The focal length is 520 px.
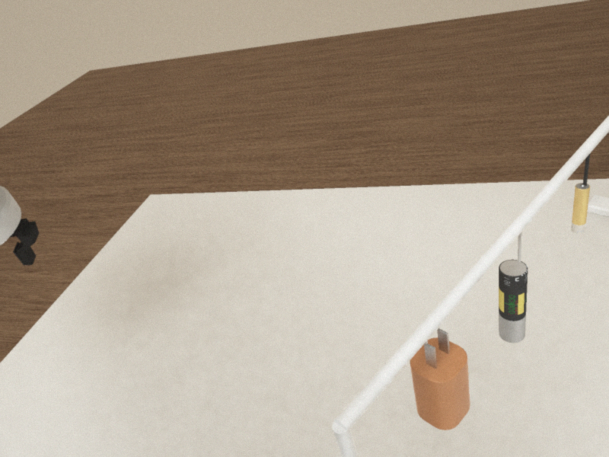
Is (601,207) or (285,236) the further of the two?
(285,236)

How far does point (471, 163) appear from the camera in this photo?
2513 millimetres

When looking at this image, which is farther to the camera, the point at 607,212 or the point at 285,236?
the point at 285,236

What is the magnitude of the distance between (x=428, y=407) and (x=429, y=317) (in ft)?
0.197

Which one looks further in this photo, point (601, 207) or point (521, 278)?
point (601, 207)

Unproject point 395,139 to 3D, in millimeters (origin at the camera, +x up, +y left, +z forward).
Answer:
(493, -505, 2879)

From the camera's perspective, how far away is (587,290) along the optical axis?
0.598 metres

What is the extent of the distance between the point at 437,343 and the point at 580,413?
27.3 centimetres

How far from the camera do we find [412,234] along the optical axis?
2.468 feet

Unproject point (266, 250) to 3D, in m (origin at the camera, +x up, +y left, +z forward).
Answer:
(-0.033, 0.058, 0.797)

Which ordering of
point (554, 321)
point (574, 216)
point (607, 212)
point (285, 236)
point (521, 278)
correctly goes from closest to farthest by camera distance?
point (521, 278) → point (574, 216) → point (554, 321) → point (607, 212) → point (285, 236)

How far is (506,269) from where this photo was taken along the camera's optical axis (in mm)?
349

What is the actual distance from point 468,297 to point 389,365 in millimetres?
400

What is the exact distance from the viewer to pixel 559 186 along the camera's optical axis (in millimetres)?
356

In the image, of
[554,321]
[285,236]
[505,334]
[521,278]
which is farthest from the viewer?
[285,236]

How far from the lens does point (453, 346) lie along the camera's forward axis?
30.0 centimetres

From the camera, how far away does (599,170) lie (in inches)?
88.48

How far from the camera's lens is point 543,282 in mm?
623

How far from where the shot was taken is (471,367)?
1.799ft

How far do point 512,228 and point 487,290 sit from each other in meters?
0.328

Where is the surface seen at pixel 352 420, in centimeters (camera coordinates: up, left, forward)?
(-9.0, -2.3, 24.4)

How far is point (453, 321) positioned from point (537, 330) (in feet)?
0.293

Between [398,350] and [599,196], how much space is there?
579 millimetres
